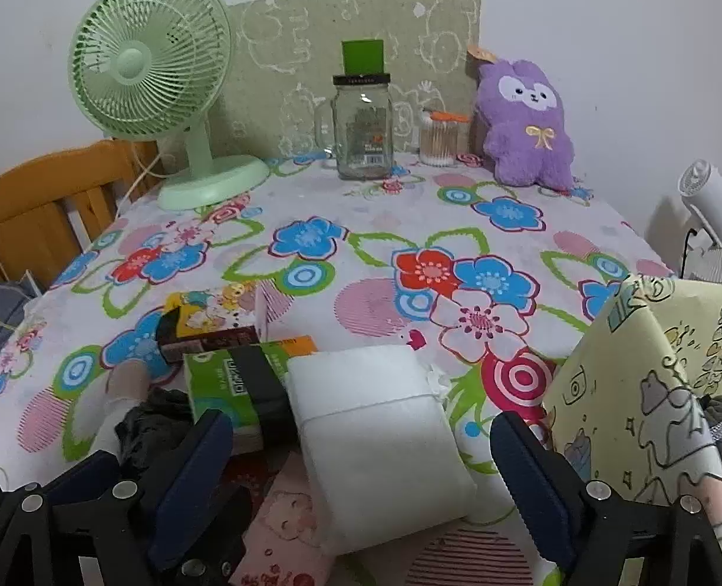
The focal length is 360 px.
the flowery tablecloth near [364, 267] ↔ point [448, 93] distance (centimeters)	39.1
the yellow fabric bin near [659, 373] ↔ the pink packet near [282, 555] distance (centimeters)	15.5
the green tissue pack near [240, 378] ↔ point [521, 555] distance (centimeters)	15.6
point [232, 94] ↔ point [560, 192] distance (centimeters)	52.6
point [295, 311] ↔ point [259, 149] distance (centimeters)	42.7
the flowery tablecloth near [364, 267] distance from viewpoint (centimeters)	29.9
